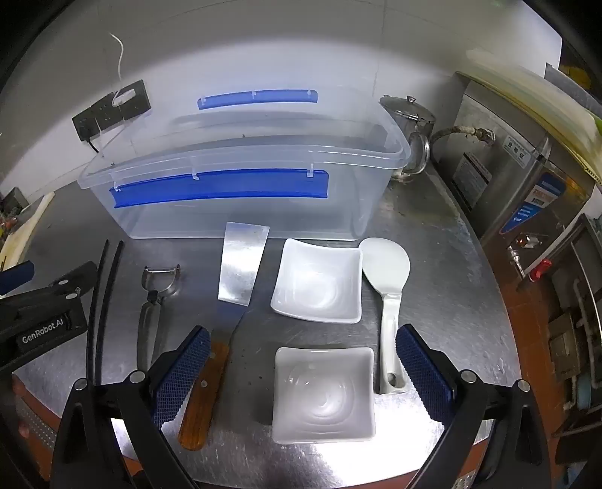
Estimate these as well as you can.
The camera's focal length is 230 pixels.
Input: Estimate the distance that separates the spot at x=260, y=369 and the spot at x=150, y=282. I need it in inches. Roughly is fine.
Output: around 6 inches
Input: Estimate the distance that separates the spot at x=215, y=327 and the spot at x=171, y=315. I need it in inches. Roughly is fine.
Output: around 2 inches
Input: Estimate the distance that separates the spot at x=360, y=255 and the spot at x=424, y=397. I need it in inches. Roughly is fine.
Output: around 7 inches
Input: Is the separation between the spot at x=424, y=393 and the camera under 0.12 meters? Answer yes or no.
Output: yes
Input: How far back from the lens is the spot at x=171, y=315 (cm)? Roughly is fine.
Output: around 21 centimeters
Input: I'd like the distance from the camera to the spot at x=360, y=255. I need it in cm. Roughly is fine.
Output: around 24 centimeters
